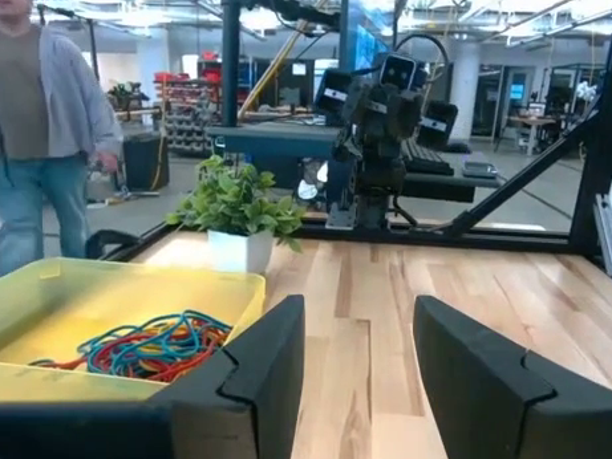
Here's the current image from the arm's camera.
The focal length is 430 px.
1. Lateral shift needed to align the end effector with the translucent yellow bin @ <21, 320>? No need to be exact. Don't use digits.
left two hundred eighty-two millimetres
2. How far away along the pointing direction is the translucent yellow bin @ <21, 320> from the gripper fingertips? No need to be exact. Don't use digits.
two hundred thirty-eight millimetres
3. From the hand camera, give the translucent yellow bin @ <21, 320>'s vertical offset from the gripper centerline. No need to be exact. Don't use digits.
down one hundred forty-five millimetres
